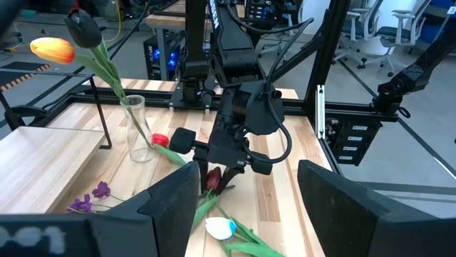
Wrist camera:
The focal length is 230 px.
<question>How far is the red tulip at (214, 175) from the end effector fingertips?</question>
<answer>348 mm</answer>
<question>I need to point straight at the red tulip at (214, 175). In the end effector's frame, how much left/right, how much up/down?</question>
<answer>Left: 40 mm, down: 179 mm</answer>
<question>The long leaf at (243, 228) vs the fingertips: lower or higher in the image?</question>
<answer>Lower</answer>
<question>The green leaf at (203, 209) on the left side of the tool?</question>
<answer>Yes</answer>
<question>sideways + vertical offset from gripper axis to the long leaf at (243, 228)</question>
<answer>Right: 12 mm, down: 230 mm</answer>
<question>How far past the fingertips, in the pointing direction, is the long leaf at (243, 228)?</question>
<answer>211 mm</answer>
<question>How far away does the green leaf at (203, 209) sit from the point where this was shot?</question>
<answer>408 mm</answer>
